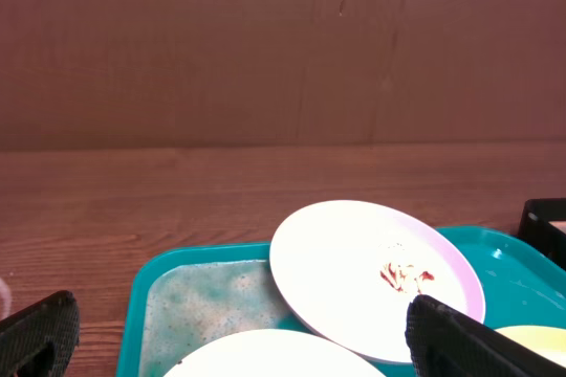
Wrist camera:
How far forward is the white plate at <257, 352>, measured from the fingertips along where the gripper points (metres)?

It's 0.073 m.

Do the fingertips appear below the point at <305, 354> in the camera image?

No.

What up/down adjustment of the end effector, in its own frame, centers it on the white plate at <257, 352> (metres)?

It's 0.111 m down in the gripper's frame.

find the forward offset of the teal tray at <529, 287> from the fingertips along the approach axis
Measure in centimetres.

Around 18.4 cm to go.

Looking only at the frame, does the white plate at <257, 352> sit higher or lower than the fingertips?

In the frame, the white plate at <257, 352> appears lower than the fingertips.

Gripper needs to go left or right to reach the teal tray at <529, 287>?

From what I can see, right.

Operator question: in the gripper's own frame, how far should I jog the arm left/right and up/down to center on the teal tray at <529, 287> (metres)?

The gripper should go 0.280 m right and 0.159 m down.

